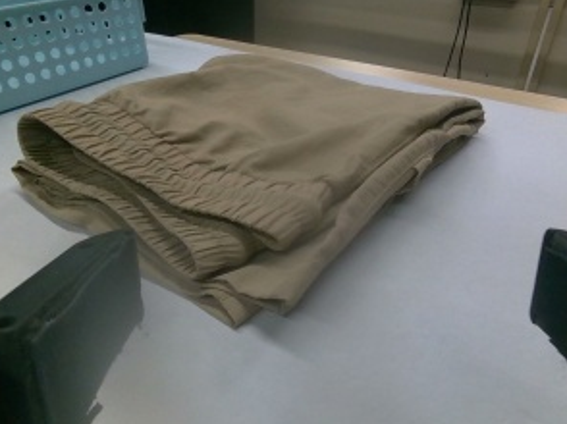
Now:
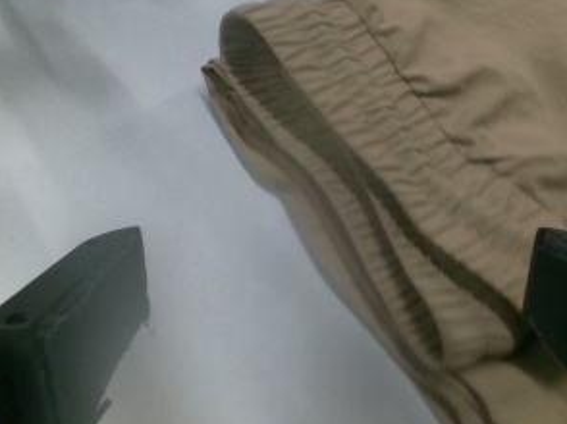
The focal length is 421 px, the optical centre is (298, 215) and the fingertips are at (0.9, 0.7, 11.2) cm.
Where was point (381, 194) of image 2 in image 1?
[144, 193]
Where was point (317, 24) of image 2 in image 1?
[86, 113]
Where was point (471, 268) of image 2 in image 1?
[204, 212]
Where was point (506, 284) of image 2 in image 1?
[226, 212]
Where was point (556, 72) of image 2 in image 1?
[269, 121]
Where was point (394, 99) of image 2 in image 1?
[151, 145]
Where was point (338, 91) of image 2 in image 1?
[107, 145]
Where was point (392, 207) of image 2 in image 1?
[152, 197]
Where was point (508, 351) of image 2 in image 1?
[242, 254]
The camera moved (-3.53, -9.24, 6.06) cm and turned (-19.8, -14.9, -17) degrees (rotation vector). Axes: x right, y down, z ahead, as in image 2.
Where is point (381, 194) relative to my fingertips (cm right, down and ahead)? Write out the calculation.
In image 1: (144, 193)
Lens distortion: small
Without the rotation = (144, 193) rotated by (19.8, 14.9, 17) degrees = (286, 14)
Parallax in y = 14 - 194 = -180 px
Pixels from centre = 14 - 215 = -201 px
Depth = (focal length * move down - pixels from centre * move ahead) / parallax = (421 * (-9.24) - (-201) * 6.06) / (-180) = (-3890.04 - (-1218.06)) / (-180) = -2671.98 / (-180) = 14.8 cm
Right of the camera = (x - centre x) * depth / focal length = (381 - 298) * 14.8 / 421 = 2.9 cm
Down from the camera = (y - centre y) * depth / focal length = (194 - 215) * 14.8 / 421 = -0.7 cm
Offset = (right, down, depth) - fingertips = (2.9, -0.7, 14.8) - (0.9, 0.7, 11.2) = (2.0, -1.4, 3.6) cm
Would closing now pinch that exact spot? no
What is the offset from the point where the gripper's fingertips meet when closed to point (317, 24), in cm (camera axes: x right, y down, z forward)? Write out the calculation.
In image 1: (86, 113)
Lens distortion: small
Without the rotation = (86, 113) rotated by (19.8, 14.9, 17) degrees = (248, -94)
Parallax in y = -94 - 24 = -118 px
Pixels from centre = -94 - 215 = -309 px
Depth = (focal length * move down - pixels from centre * move ahead) / parallax = (421 * (-9.24) - (-309) * 6.06) / (-118) = (-3890.04 - (-1872.54)) / (-118) = -2017.5 / (-118) = 17.1 cm
Right of the camera = (x - centre x) * depth / focal length = (317 - 298) * 17.1 / 421 = 0.8 cm
Down from the camera = (y - centre y) * depth / focal length = (24 - 215) * 17.1 / 421 = -7.8 cm
Offset = (right, down, depth) - fingertips = (0.8, -7.8, 17.1) - (0.9, 0.7, 11.2) = (-0.1, -8.5, 5.9) cm
Would closing now pinch that exact spot? no
